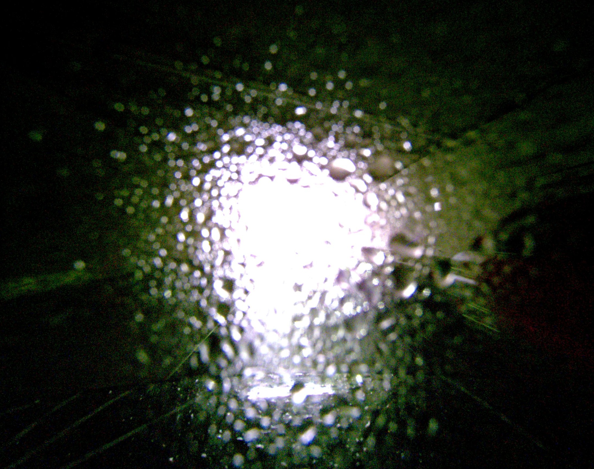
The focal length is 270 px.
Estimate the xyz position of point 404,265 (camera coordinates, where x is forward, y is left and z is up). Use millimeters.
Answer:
(13050, -5323, -1541)

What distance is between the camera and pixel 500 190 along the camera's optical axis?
990 centimetres

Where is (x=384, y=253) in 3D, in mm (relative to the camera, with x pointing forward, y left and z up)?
(20327, -6747, -1457)

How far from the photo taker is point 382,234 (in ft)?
82.0

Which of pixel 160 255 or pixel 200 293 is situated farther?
pixel 160 255

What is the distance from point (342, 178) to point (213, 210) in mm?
11509

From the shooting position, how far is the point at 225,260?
16527 millimetres

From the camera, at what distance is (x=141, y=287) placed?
8232 mm

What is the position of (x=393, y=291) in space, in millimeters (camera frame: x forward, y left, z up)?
(7540, -2781, -1643)

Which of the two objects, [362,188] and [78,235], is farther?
[362,188]

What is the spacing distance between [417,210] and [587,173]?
10.4m

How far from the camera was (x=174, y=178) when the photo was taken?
13.7 metres

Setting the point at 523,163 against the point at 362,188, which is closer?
the point at 523,163

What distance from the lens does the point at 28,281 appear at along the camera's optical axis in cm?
642

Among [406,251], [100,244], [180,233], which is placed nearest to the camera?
[100,244]

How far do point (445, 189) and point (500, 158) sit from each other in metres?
3.90

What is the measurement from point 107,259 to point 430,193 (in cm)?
1583

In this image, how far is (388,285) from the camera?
27.0ft

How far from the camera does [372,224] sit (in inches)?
1122

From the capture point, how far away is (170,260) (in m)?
13.1

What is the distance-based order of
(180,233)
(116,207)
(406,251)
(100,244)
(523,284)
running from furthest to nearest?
(406,251) → (180,233) → (116,207) → (100,244) → (523,284)

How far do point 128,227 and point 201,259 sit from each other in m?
7.29

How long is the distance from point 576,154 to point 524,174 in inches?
67.2
